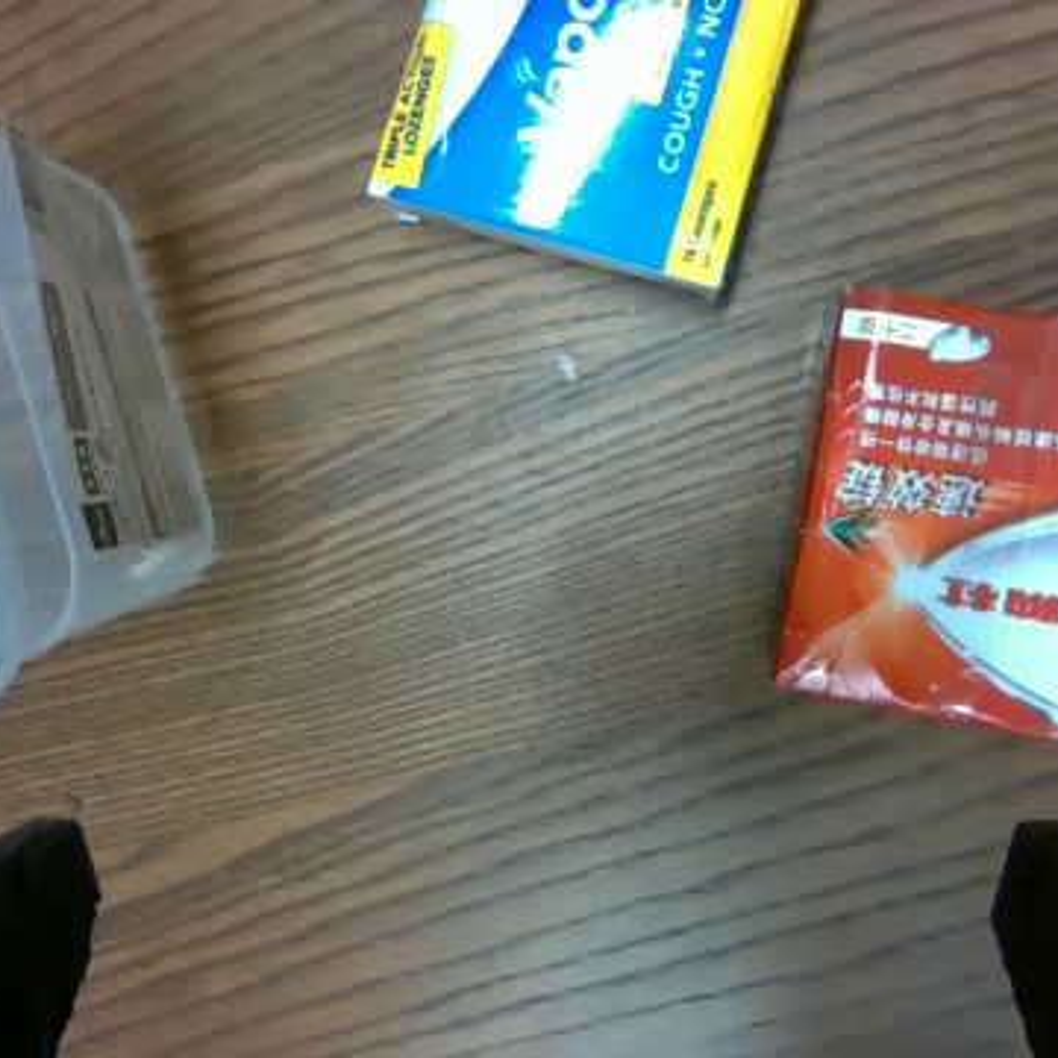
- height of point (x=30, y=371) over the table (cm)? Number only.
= 6.8
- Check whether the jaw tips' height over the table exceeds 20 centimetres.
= No
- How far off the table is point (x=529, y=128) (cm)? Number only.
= 2.9
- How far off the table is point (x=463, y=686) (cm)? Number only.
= 0.0
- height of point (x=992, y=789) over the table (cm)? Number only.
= 0.0
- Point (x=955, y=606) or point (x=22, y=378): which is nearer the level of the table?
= point (x=955, y=606)
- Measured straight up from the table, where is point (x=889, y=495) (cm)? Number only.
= 3.0
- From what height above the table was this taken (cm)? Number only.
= 23.6
